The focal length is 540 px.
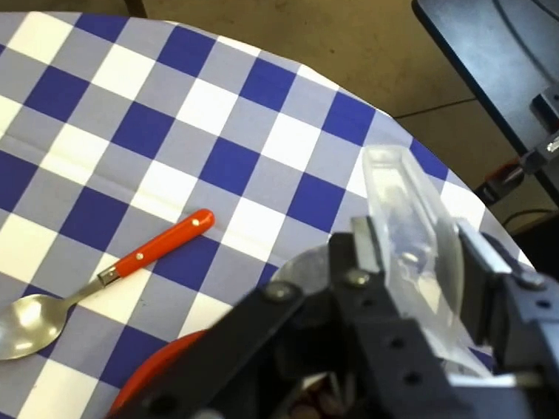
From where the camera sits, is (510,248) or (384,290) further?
(510,248)

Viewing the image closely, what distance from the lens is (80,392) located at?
1.398ft

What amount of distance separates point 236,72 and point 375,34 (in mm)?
1269

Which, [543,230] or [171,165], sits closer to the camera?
[171,165]

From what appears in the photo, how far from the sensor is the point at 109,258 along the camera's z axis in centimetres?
45.8

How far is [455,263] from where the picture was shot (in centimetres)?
15.2

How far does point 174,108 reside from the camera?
1.655ft

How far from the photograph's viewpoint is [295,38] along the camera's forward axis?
1.64m

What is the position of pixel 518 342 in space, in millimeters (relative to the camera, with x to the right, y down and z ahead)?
(52, 29, 116)

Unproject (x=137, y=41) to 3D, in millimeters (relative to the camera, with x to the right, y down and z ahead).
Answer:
(-136, -161, 522)

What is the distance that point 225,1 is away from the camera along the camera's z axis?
166.1cm

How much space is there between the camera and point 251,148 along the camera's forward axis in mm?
498

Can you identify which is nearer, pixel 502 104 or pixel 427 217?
pixel 427 217

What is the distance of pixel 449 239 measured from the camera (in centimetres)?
15.5

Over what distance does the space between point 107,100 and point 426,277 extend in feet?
1.37

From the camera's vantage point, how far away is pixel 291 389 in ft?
0.40

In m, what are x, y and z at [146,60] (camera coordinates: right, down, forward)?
(-0.125, -0.141, 0.517)

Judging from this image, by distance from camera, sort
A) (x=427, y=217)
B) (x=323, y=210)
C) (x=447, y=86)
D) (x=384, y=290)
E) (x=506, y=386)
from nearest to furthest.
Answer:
1. (x=506, y=386)
2. (x=384, y=290)
3. (x=427, y=217)
4. (x=323, y=210)
5. (x=447, y=86)

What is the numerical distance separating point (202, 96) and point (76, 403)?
0.28 m

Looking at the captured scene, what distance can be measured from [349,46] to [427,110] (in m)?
0.31

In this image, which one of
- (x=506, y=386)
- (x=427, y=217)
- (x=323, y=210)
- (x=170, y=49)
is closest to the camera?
(x=506, y=386)

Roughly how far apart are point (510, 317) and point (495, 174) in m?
0.47

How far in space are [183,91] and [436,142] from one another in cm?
119.1
